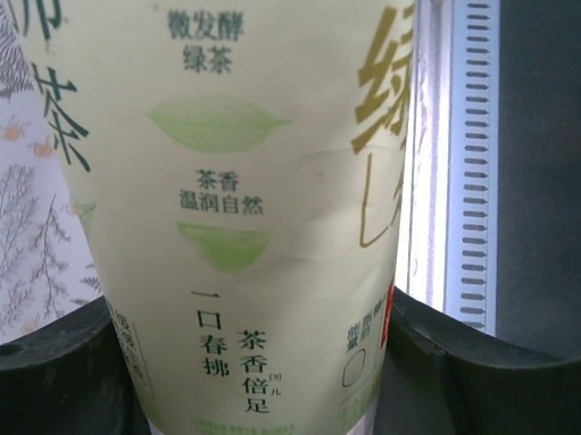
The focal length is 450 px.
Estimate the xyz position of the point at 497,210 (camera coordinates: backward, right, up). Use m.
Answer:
(-0.376, 0.169, 0.006)

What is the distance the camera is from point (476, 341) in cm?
8.5

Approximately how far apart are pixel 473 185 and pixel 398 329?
0.318 m

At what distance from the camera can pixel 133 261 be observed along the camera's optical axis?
0.217ft

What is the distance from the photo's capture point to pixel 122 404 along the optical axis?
0.296ft

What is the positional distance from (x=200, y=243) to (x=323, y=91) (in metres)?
0.026

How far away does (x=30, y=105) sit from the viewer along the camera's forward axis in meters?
0.384

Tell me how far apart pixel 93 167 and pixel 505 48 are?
16.66 inches

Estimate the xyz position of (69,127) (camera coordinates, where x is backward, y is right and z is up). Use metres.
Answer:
(-0.058, -0.030, 0.012)

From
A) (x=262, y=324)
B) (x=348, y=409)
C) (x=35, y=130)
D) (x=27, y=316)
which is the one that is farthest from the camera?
(x=35, y=130)

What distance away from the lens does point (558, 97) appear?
39.1cm

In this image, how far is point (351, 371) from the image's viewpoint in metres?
0.083

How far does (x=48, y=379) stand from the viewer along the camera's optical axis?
62 millimetres

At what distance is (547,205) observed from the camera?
0.377 m

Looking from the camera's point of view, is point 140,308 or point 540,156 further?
point 540,156

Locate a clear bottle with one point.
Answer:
[240,166]

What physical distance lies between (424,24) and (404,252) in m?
0.204

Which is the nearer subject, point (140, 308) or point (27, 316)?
point (140, 308)
